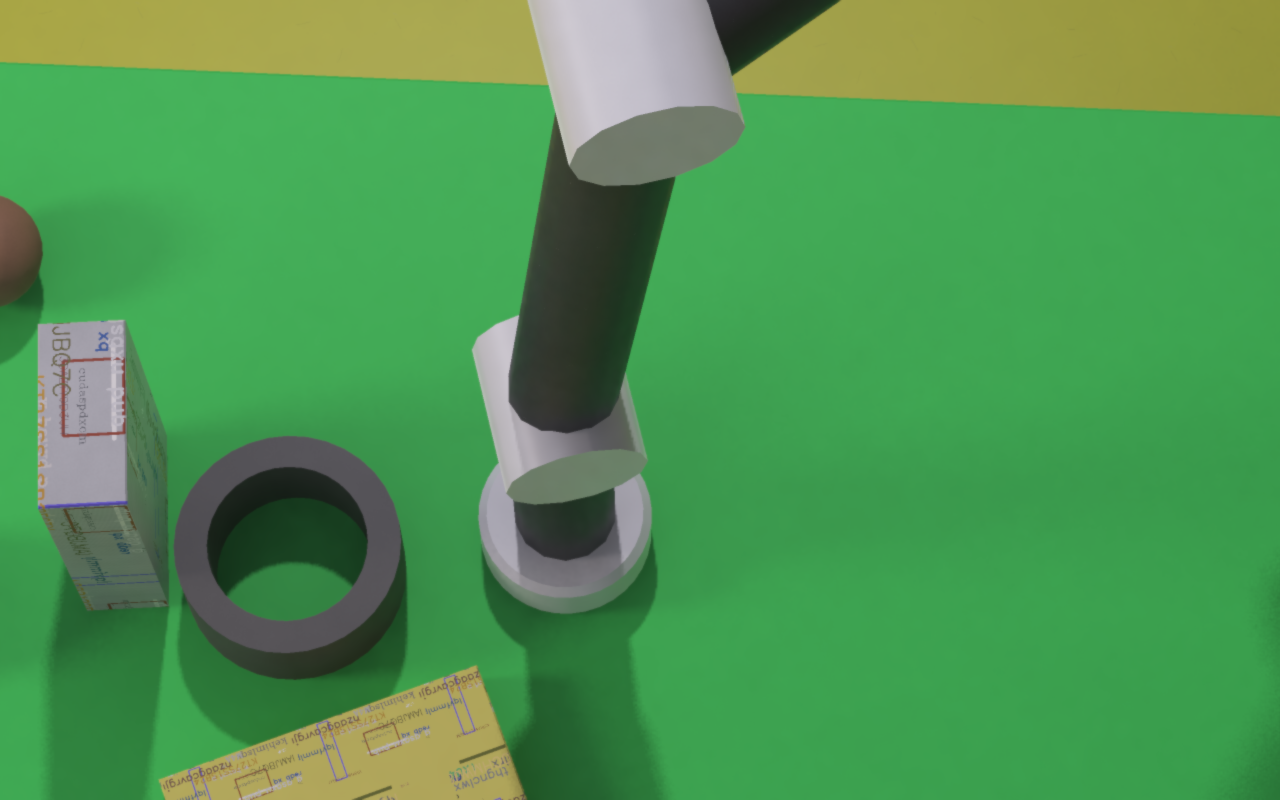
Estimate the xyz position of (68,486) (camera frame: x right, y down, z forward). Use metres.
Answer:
(-0.253, 0.038, 1.669)

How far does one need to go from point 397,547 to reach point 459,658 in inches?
2.72

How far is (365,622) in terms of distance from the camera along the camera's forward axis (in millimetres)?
1771

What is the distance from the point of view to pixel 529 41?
8.467 ft

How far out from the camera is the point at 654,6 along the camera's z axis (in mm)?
1302

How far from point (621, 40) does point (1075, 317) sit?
62.1 centimetres

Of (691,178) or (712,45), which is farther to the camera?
(691,178)

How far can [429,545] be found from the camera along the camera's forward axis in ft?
6.007

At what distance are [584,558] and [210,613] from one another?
0.584 feet

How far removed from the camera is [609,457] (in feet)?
5.341

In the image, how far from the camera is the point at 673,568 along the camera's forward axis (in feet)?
5.995

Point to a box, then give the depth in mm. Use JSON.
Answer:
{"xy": [102, 465], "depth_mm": 1672}

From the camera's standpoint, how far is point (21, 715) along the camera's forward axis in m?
1.802

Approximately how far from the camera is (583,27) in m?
1.304

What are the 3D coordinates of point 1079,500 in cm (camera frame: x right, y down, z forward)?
(21.4, 4.9, 183.9)

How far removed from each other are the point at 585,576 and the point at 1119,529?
263mm

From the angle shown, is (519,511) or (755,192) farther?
(755,192)

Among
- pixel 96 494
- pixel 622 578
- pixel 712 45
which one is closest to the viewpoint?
pixel 712 45
